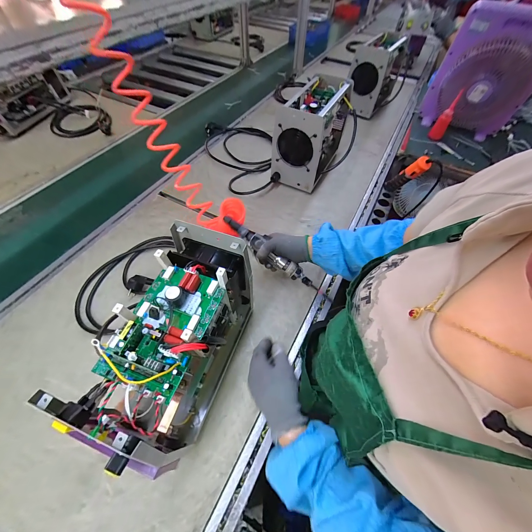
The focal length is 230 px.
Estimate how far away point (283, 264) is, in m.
0.539
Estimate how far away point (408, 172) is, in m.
0.742
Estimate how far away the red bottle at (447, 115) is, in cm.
88.9
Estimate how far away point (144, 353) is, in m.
0.339
